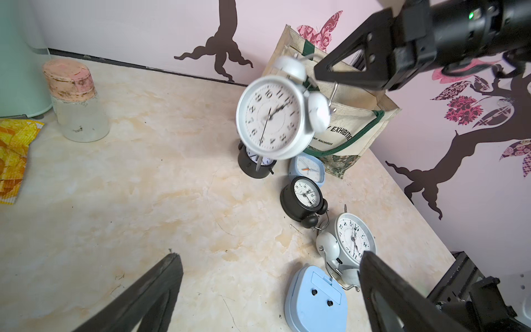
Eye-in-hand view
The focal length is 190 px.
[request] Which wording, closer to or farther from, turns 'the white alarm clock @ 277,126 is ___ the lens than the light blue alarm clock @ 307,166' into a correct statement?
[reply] Closer to
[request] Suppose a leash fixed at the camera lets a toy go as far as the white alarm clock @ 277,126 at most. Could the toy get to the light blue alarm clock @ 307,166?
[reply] No
